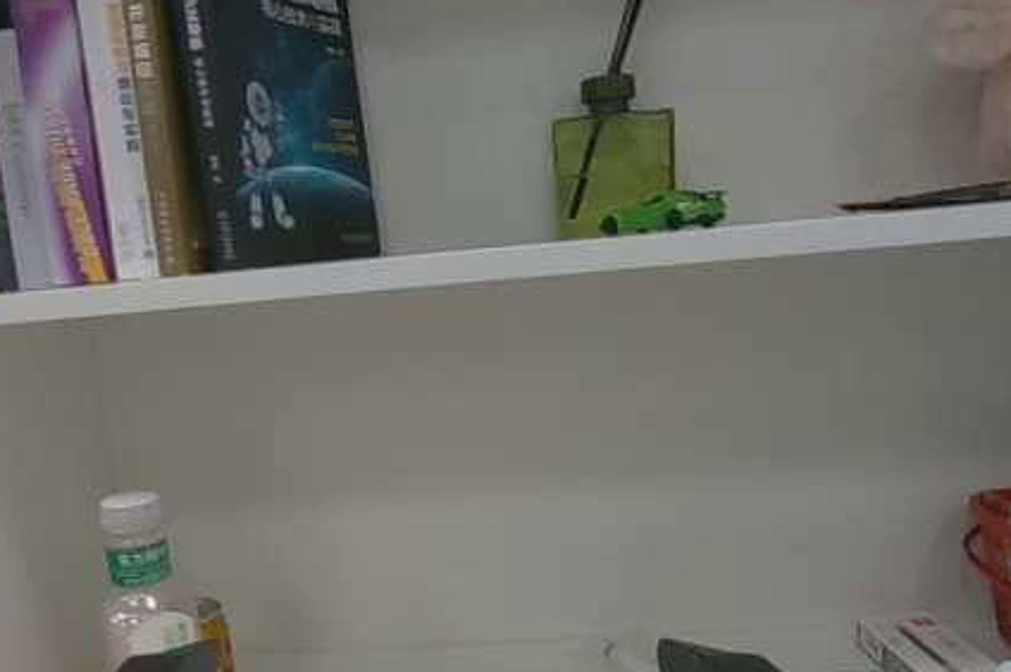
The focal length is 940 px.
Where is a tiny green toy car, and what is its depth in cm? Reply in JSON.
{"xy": [678, 208], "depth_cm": 52.8}
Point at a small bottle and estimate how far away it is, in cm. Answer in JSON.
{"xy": [153, 618], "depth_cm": 62.0}
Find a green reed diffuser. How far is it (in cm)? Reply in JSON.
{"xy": [613, 153], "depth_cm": 70.3}
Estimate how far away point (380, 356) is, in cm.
79.2
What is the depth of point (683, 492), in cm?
78.8
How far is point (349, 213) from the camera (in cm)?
71.4
